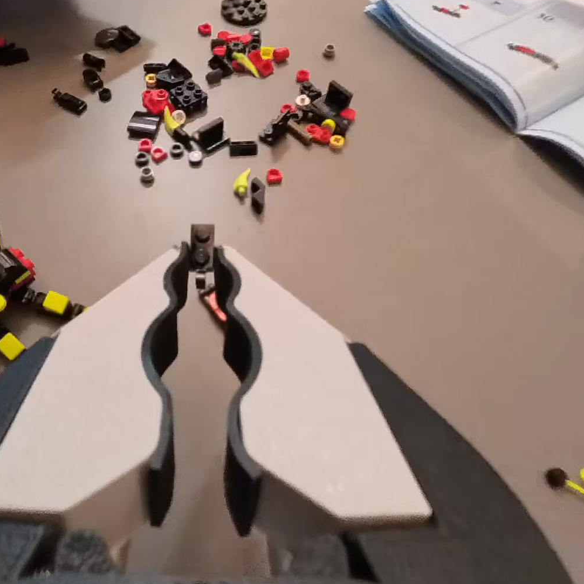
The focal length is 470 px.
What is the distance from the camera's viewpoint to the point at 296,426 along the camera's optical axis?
0.078 meters

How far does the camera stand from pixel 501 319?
0.242 metres

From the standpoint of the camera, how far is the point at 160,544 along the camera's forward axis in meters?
0.171

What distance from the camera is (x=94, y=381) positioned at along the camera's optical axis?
7.9 cm

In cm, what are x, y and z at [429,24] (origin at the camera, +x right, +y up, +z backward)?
(8.1, 17.0, -32.3)

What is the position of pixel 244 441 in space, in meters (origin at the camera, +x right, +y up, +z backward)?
(-0.008, -0.023, -0.074)

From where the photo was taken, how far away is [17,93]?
26.1cm

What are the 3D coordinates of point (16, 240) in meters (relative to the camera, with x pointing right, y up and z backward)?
(-0.142, 0.026, -0.217)

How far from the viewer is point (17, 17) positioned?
292 mm

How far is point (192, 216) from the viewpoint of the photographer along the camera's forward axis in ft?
0.792

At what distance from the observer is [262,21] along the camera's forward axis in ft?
1.056

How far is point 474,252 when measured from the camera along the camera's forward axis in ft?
0.847
